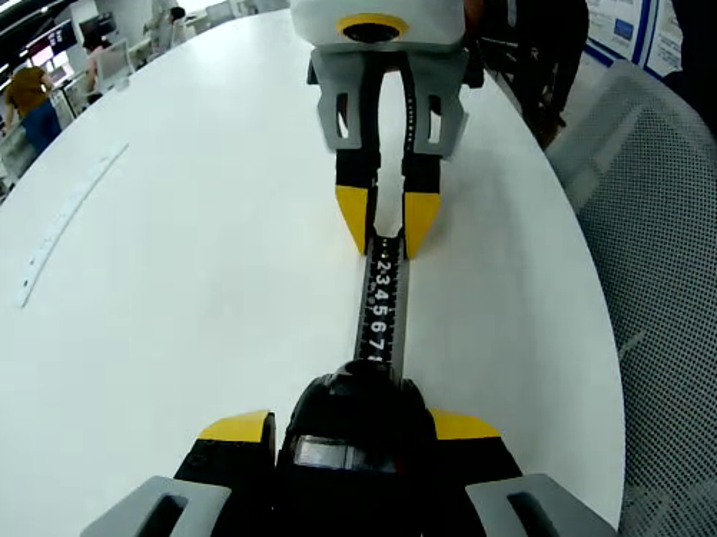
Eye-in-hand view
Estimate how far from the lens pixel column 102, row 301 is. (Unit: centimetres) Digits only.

19.1

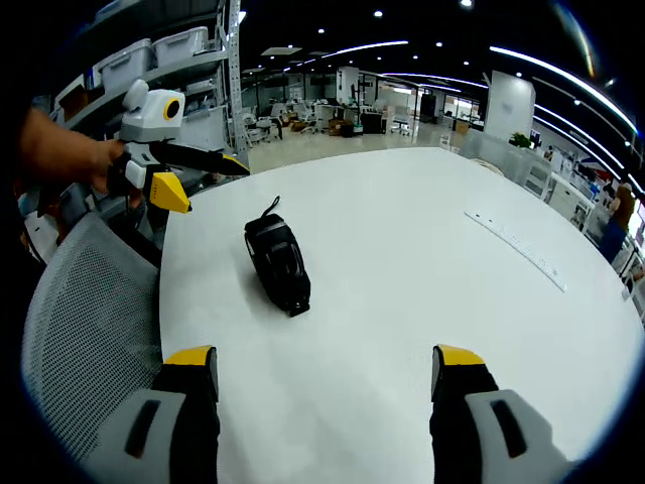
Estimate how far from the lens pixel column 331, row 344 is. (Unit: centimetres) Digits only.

19.8

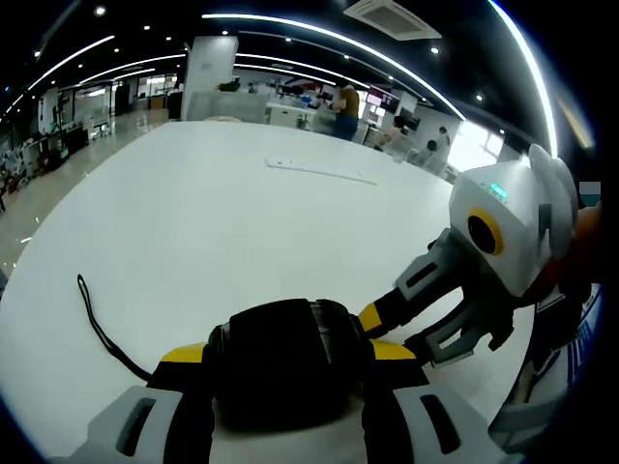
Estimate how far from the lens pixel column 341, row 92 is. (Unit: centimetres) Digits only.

210.7

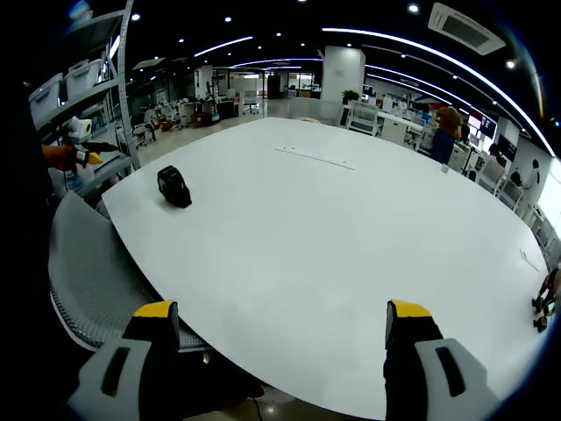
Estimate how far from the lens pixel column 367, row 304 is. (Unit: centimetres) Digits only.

22.9

